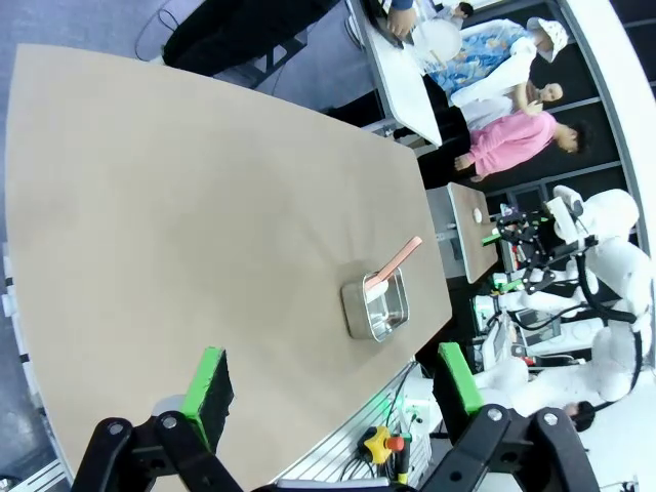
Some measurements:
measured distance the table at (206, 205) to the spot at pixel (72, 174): 19 cm
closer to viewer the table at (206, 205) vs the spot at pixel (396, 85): The table at (206, 205)
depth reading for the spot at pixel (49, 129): 30 cm
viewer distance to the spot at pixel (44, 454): 79 cm
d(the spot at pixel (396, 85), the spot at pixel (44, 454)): 181 cm
